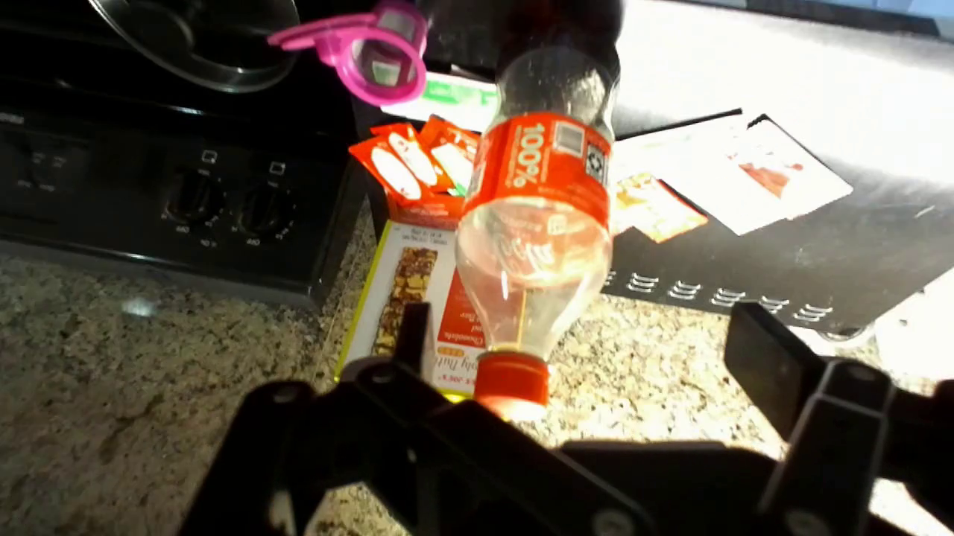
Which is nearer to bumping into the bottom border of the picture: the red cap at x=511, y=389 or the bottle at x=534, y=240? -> the red cap
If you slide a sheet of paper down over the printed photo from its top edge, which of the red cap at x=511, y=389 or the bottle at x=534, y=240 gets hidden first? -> the bottle
